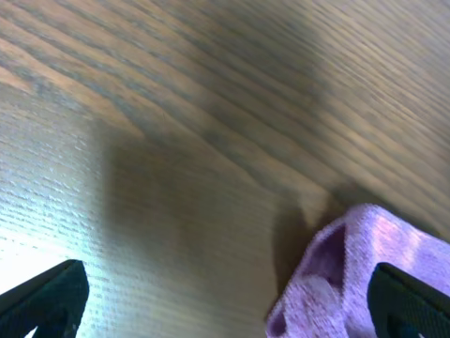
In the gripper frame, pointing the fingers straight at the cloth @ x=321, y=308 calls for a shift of 0.05 metres right and 0.07 metres down.
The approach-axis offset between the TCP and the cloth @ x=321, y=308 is 0.04 metres.
